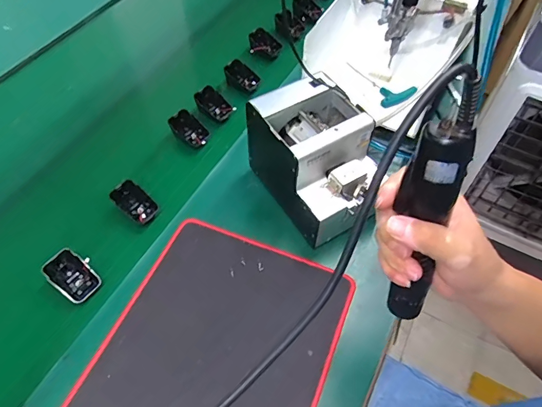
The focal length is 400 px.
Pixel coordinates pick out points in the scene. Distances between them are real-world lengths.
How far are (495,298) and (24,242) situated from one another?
1116 mm

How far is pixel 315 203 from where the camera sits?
1.852ft

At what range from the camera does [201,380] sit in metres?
0.512

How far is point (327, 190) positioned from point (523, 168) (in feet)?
1.735

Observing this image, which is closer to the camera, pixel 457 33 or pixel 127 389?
pixel 127 389

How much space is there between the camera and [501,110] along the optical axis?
0.767 metres

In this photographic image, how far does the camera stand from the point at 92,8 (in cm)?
102.2

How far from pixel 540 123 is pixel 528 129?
24 mm

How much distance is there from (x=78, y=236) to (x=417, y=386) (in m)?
0.986

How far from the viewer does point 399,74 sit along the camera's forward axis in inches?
30.10

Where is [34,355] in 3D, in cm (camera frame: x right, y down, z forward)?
(-61.6, 39.4, 104.9)

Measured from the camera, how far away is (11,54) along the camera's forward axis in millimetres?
1007

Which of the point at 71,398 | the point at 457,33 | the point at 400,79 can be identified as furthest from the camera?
the point at 400,79

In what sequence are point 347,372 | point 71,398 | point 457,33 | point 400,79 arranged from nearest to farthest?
point 71,398, point 347,372, point 457,33, point 400,79

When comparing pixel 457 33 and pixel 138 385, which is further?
pixel 457 33

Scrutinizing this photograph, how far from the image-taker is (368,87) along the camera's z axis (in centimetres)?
74.2

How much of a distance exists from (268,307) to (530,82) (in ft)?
1.944

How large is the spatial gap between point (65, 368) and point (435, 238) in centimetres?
46.2

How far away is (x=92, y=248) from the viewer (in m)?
1.200

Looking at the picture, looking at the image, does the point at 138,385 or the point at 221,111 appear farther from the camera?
the point at 221,111

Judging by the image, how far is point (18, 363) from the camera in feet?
3.329

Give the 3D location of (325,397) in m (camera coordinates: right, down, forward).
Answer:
(0.069, 0.248, 0.518)

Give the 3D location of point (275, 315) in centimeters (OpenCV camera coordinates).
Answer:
(0.6, 15.0, 54.3)
